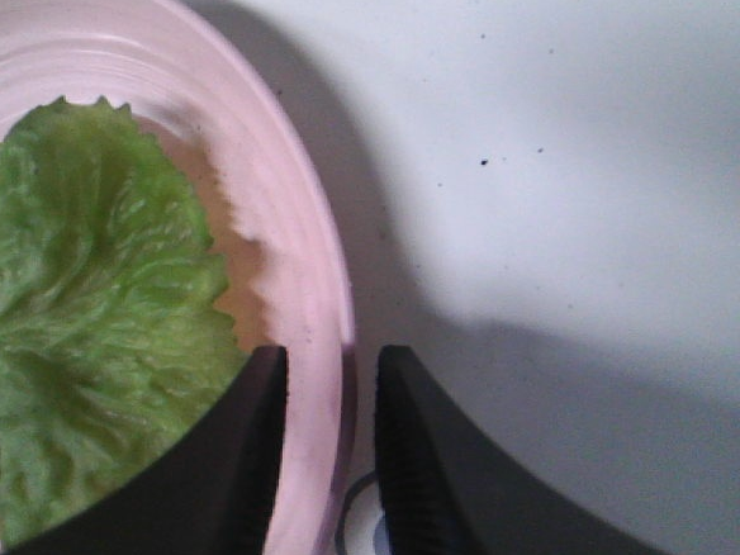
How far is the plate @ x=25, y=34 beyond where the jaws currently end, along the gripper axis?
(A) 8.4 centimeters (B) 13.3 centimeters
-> A
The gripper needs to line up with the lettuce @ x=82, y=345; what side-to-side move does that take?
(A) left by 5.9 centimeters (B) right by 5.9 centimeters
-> A
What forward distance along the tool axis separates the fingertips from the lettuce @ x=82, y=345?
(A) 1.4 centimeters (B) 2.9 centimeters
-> B
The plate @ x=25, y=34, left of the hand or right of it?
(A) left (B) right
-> A
